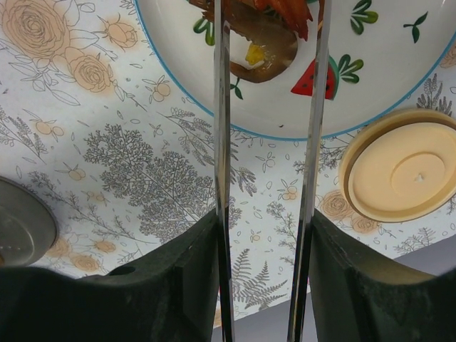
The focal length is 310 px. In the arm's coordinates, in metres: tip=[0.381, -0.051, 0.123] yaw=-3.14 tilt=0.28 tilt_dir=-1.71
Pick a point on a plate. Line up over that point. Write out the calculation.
Plate: pixel (394, 35)
Going straight down, the gripper lands at: (259, 122)
Offset right in the image ≈ 0.093 m
Offset up in the image ≈ 0.061 m
Image right, in the arm's axes = (cos(yaw), sin(yaw)) = (cos(-3.14), sin(-3.14)) = (-1.000, -0.002)
Image up, in the arm's axes = (-sin(yaw), cos(yaw)) = (0.002, -1.000)
Move = offset right × image right + offset up × image up = 0.093 × (-1.000, -0.002) + 0.061 × (0.002, -1.000) = (-0.093, -0.061) m
Target = tip + move = (0.381, -0.051) + (-0.093, -0.061) = (0.288, -0.112) m
Distance to move = √((-0.093)² + (-0.061)²) = 0.111 m
Lined up to begin with (within 0.02 m)? 0.111 ≥ 0.02, so no
